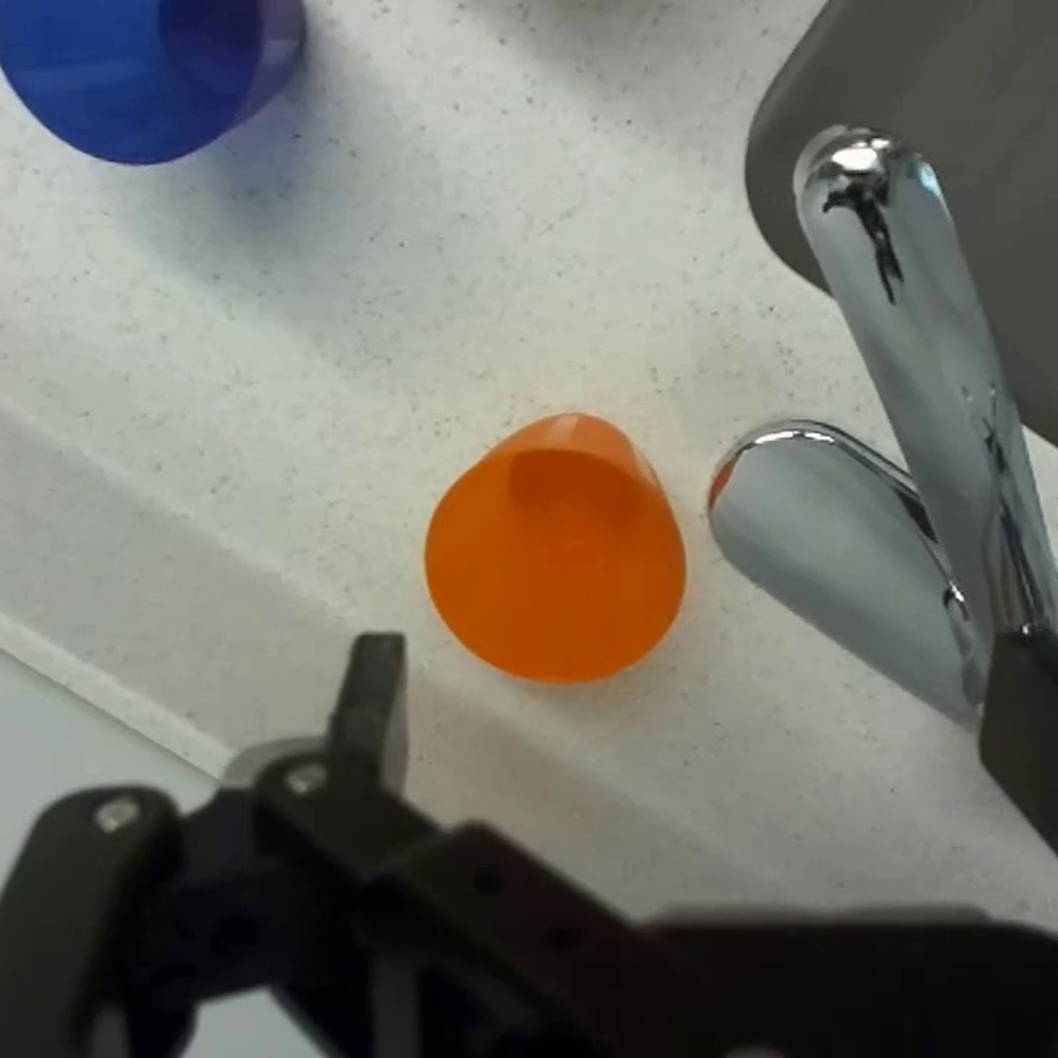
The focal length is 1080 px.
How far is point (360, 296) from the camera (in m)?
0.382
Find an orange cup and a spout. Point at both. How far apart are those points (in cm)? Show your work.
Orange cup: pixel (557, 565), depth ≈ 37.6 cm
Spout: pixel (927, 338), depth ≈ 22.2 cm
Gap across the image ≈ 8.3 cm
Depth gap = 37.6 − 22.2 = 15.4 cm
Straight-line distance = √(gap across the image² + depth gap²) = √(8.3² + 15.4²) = 17.5 cm
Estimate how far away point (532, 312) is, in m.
0.374
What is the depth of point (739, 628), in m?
0.405
